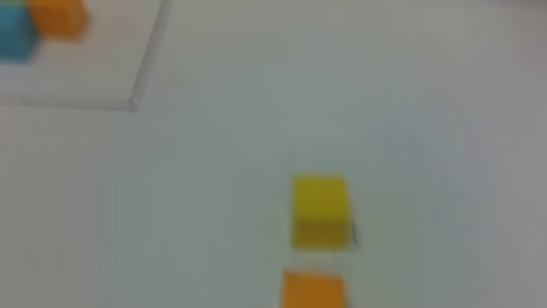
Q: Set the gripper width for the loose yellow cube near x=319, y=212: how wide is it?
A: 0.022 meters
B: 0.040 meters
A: B
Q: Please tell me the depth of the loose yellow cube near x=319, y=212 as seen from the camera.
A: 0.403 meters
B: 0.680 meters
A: A
